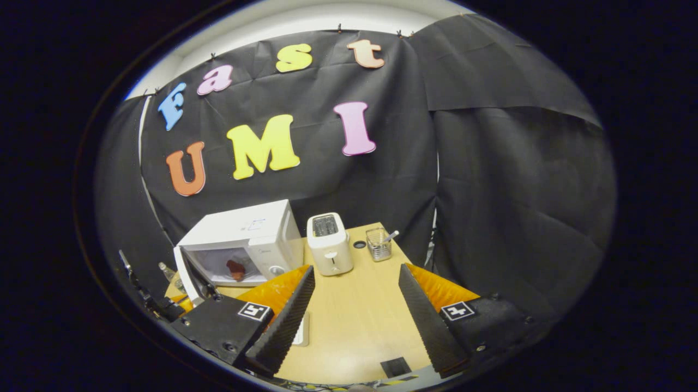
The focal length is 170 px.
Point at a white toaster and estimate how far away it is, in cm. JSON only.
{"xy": [328, 236], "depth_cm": 53.8}
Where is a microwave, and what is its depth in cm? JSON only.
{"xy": [248, 236], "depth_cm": 40.8}
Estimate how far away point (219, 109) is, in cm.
59.2
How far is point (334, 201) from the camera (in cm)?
90.2
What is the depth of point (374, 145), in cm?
83.4
